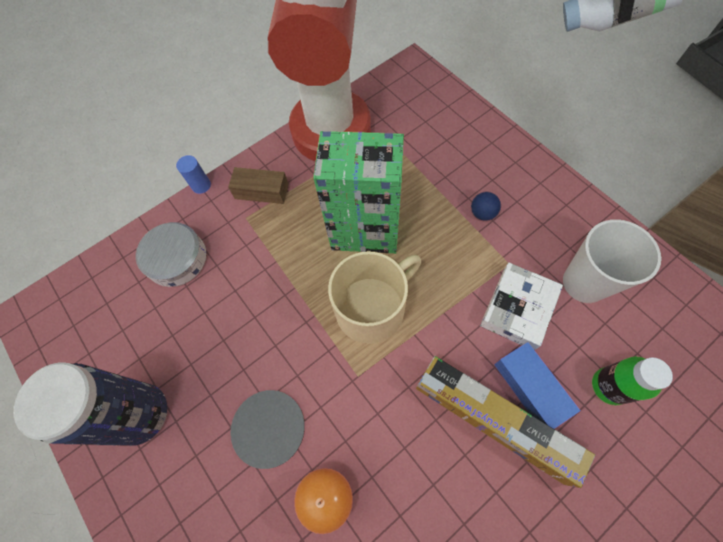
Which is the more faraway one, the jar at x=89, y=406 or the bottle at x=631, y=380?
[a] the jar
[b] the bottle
[b] the bottle
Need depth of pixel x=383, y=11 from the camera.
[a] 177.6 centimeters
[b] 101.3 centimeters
[a] 177.6 centimeters
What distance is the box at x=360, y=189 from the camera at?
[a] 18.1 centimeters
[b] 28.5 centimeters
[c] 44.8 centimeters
[c] 44.8 centimeters
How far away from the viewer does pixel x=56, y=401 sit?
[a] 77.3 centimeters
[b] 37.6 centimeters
[b] 37.6 centimeters
